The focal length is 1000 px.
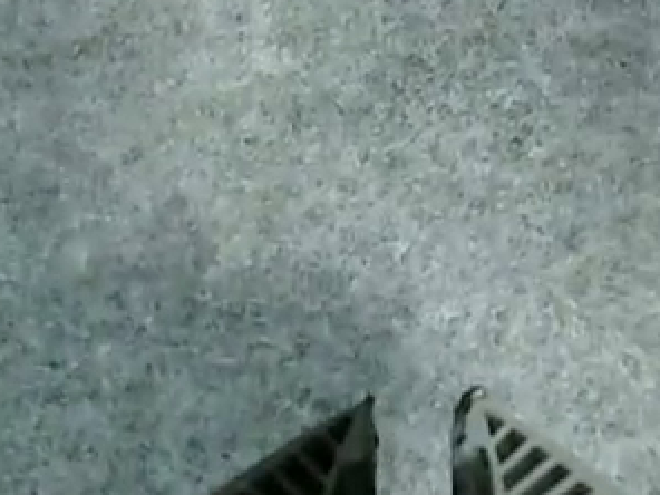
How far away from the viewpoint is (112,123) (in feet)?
0.581

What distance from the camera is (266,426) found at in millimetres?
160

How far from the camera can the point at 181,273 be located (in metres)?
0.169

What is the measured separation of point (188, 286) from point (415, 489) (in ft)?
0.164

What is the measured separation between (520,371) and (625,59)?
0.051 metres

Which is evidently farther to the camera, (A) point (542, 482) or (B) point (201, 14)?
(B) point (201, 14)

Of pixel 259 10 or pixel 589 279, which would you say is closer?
pixel 589 279

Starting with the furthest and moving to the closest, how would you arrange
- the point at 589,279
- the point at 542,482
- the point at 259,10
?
the point at 259,10 > the point at 589,279 > the point at 542,482

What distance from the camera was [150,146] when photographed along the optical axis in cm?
17.4

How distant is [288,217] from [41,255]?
0.144 feet

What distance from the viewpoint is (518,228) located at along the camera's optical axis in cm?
15.4

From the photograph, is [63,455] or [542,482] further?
[63,455]

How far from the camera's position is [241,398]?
0.162 m

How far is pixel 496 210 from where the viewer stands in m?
0.155

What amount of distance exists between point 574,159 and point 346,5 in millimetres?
46

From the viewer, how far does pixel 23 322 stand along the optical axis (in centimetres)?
17.5

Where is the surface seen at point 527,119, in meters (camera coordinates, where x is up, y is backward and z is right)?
(0.020, -0.157, 0.031)

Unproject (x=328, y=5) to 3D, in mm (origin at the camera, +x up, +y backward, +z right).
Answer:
(40, -170, 0)

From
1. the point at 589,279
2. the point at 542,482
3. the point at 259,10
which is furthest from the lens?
the point at 259,10

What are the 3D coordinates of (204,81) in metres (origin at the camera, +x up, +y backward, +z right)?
(0.028, -0.173, -0.021)

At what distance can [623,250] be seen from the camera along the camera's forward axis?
0.149 m

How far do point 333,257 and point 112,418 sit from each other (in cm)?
4.5

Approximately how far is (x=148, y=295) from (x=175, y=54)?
0.136ft
